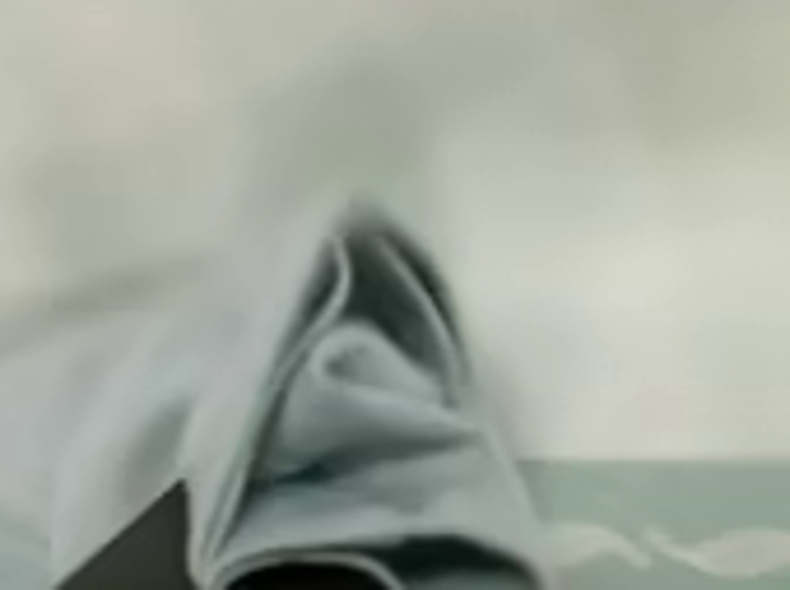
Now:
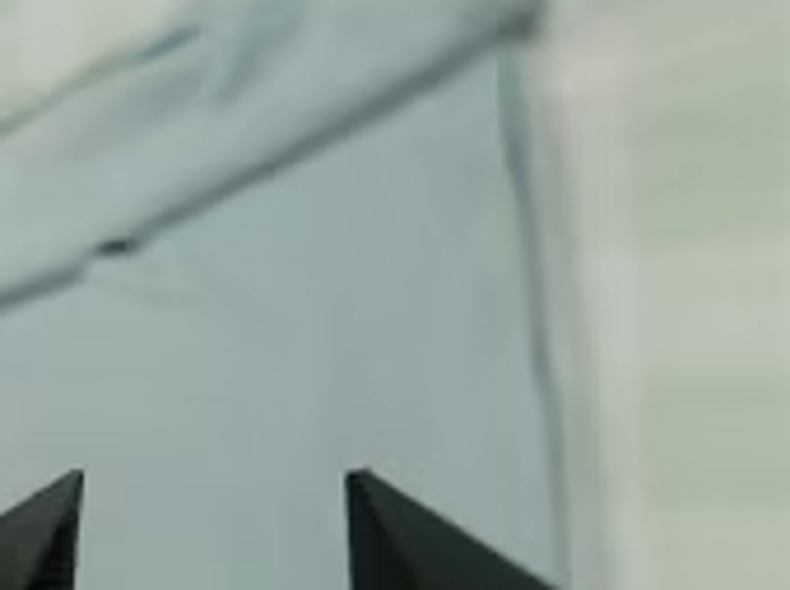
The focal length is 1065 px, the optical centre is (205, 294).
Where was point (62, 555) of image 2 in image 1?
on the gripper
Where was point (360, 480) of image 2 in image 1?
on the gripper
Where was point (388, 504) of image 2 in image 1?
on the gripper
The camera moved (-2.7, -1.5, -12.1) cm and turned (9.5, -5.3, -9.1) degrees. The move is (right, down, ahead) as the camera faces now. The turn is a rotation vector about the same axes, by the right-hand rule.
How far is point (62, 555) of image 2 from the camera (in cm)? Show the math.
Match in image 1: it moves with the camera, so can't triangulate
Estimated depth ≈ 17.6 cm
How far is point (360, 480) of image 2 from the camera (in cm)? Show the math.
Match in image 1: it moves with the camera, so can't triangulate
Estimated depth ≈ 19.0 cm
